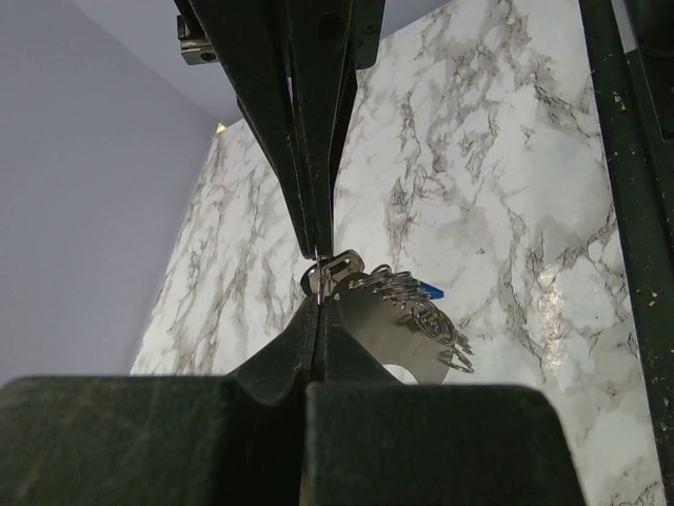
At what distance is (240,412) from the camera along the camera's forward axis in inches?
1.64

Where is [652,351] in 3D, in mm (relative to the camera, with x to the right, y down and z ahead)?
(207, 62, 270)

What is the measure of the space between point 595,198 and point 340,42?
0.305 meters

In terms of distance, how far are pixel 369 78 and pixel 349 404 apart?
0.659 m

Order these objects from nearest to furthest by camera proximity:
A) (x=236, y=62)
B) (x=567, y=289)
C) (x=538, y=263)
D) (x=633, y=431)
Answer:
(x=236, y=62) → (x=633, y=431) → (x=567, y=289) → (x=538, y=263)

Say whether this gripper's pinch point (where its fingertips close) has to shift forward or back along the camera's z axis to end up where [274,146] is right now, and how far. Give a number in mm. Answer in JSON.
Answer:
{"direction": "back", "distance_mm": 19}

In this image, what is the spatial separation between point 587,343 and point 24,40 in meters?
0.878

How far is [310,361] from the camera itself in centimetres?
9.1

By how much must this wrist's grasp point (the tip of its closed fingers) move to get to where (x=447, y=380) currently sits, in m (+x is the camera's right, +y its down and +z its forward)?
(0.096, 0.083, 0.196)

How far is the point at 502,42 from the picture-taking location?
1.581 ft

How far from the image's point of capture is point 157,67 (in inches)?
32.76

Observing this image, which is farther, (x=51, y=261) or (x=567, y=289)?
(x=51, y=261)

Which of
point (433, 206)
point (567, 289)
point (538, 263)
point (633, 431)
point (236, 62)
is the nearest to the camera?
point (236, 62)

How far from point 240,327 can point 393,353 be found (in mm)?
385

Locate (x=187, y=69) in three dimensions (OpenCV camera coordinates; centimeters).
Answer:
(-30.7, -38.1, 82.7)

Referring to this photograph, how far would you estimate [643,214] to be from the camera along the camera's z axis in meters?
0.314

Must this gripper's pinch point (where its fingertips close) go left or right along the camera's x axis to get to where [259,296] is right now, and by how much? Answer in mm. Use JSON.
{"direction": "left", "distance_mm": 102}

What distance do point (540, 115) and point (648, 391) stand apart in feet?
0.878

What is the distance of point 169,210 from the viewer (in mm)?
814

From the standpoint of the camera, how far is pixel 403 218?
456mm

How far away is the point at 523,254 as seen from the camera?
353 millimetres

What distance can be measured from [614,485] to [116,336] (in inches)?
27.77

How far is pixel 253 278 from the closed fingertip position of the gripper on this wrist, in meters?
0.451

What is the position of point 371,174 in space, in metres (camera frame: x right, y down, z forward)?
(0.040, -0.106, 0.524)

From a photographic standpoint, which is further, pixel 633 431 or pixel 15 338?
pixel 15 338

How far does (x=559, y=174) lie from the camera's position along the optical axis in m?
0.365

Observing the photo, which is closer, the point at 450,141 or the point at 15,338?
the point at 450,141
